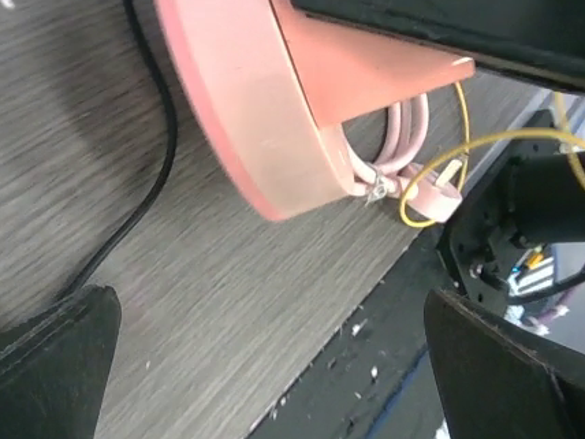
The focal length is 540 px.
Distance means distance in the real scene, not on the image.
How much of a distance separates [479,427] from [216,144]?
9.2 centimetres

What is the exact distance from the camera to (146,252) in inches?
8.02

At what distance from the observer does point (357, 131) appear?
29.1cm

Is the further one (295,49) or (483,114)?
(483,114)

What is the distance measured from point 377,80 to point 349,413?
0.634 ft

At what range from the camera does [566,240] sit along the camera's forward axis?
363 mm

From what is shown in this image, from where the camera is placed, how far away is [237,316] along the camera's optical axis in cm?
23.1

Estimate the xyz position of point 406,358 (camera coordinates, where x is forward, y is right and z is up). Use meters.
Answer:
(0.311, 0.066, -0.081)

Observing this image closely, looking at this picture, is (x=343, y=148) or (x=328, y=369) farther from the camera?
(x=328, y=369)

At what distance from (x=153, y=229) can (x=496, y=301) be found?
0.258 meters

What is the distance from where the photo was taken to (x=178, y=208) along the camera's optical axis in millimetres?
214

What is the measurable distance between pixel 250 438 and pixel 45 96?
0.160 meters

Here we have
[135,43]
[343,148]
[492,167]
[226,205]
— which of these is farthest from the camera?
[492,167]

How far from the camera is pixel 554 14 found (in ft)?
0.376

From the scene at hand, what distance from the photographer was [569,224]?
0.351 meters

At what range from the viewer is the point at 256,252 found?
0.240 m

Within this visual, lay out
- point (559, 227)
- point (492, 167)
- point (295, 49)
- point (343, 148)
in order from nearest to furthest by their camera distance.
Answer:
point (295, 49), point (343, 148), point (559, 227), point (492, 167)

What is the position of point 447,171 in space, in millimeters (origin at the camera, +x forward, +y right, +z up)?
(346, 99, 30)

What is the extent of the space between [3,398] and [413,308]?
0.863ft

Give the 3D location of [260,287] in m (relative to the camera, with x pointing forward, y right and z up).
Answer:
(0.240, -0.014, -0.031)

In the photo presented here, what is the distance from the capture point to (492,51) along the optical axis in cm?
11.6

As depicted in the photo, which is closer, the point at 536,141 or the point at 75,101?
the point at 75,101

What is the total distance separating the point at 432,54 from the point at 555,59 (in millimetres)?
29
